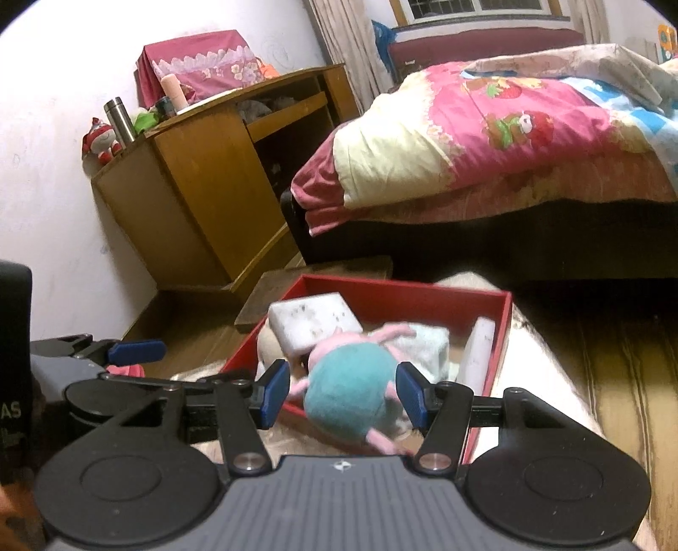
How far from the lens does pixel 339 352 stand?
0.720 feet

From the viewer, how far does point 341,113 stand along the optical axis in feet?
4.61

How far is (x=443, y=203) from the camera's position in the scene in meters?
0.45

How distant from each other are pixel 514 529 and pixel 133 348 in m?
0.25

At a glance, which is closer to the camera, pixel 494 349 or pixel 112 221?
pixel 494 349

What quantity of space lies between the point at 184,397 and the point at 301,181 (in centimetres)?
52.6

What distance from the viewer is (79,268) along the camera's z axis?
79.2cm

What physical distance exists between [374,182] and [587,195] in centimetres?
33.8

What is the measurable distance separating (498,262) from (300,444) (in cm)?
41.7

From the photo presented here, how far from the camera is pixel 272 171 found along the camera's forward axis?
152.1 cm

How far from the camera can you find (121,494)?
0.04 meters

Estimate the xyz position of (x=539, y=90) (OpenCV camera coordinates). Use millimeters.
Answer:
(310, -321, 346)

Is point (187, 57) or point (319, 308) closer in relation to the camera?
point (319, 308)

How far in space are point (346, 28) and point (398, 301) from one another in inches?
105.72

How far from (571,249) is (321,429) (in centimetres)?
48.1

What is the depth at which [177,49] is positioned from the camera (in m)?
0.91

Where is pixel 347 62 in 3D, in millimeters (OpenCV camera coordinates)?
(41, -1930, 2112)

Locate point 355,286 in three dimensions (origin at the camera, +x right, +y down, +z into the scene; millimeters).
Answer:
(17, -11, 399)

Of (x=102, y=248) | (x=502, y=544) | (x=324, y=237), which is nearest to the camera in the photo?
(x=502, y=544)

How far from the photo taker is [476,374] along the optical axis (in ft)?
0.81

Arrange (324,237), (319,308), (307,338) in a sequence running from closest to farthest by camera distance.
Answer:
(307,338) → (319,308) → (324,237)

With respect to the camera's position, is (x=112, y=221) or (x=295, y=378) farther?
(x=112, y=221)

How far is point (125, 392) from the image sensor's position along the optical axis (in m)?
0.12
